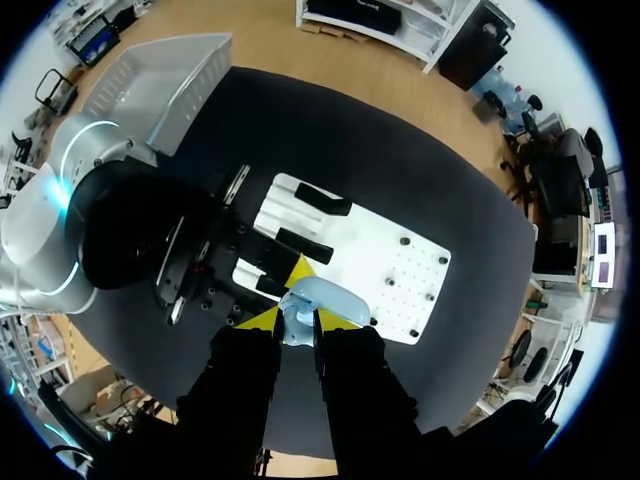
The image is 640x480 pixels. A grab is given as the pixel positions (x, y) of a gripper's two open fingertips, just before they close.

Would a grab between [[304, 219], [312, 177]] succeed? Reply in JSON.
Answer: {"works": true}

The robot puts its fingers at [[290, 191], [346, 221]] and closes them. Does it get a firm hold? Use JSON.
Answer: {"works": true}

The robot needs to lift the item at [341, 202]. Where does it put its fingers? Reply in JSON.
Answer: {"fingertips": [[314, 218], [326, 188]]}

